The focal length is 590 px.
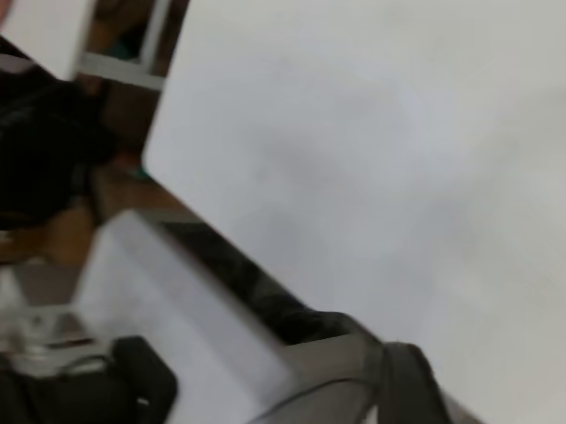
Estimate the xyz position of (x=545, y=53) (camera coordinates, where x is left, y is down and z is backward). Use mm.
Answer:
(-214, -130, -495)

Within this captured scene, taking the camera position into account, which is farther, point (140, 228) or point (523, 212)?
point (140, 228)

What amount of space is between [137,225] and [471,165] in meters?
0.996

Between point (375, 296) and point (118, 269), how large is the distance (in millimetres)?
965

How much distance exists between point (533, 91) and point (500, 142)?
0.159 ft

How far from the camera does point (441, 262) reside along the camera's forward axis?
555mm

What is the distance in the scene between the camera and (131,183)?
2182 mm

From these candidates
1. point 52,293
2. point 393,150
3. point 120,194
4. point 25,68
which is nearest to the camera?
point 393,150

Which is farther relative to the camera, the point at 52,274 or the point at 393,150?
the point at 52,274

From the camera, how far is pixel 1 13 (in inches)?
54.86

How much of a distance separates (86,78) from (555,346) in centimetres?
156.1

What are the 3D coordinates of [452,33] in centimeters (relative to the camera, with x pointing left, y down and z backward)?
(-15.4, -16.3, -54.7)

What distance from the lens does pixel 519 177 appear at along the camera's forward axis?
0.510 meters

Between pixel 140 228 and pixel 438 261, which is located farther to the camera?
pixel 140 228

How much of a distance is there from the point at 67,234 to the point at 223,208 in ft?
6.369

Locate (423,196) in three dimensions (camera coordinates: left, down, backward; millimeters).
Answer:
(-134, -15, -568)

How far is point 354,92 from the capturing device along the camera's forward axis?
62.0cm

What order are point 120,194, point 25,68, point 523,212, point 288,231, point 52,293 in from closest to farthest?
1. point 523,212
2. point 288,231
3. point 25,68
4. point 52,293
5. point 120,194

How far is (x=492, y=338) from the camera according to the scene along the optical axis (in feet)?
1.721

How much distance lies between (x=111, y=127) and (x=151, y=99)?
179 mm

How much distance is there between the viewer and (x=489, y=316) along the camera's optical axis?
527 millimetres

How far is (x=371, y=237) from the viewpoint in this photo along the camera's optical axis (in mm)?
607

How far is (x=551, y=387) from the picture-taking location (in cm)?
49.3
